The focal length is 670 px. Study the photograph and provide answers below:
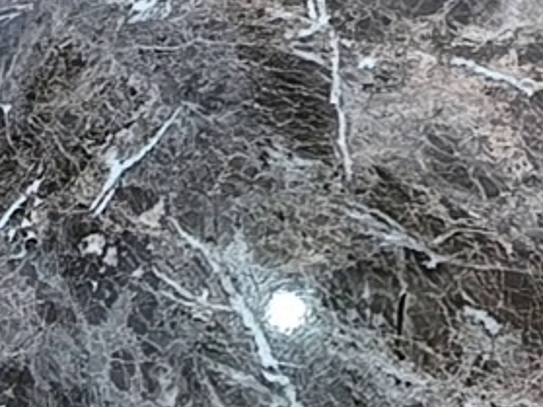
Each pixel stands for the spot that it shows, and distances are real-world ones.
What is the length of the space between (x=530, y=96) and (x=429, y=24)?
6.5 cm

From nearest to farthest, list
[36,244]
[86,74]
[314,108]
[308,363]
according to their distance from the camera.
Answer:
[308,363] < [314,108] < [36,244] < [86,74]

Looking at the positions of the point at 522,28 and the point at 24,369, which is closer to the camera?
the point at 522,28

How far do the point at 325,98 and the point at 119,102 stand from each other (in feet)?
0.405

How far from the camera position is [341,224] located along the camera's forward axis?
0.279 m

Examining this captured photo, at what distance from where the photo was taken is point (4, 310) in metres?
0.334

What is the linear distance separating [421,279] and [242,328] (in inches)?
3.03

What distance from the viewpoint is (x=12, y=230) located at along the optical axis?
35.8 centimetres

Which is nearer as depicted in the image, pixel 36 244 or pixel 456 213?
pixel 456 213

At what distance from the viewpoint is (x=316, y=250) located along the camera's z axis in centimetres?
27.8

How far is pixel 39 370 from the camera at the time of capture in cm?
30.8

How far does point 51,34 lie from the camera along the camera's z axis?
42.8 cm

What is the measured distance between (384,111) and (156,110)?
12.5cm

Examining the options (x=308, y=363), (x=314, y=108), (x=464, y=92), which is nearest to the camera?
(x=308, y=363)

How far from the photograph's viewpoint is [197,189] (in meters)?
0.317

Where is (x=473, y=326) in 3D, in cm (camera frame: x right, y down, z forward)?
(7.6, 4.5, 23.8)

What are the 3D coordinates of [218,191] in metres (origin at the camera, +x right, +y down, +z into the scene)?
(-0.024, -0.006, 0.311)

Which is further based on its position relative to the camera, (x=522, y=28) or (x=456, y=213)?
(x=522, y=28)

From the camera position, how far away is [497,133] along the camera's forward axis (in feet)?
0.886

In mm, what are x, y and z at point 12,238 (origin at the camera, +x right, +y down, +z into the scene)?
(-145, 17, 355)

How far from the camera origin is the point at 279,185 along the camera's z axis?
0.299 metres

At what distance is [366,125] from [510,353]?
0.396 ft

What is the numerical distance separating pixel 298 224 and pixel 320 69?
0.274 ft
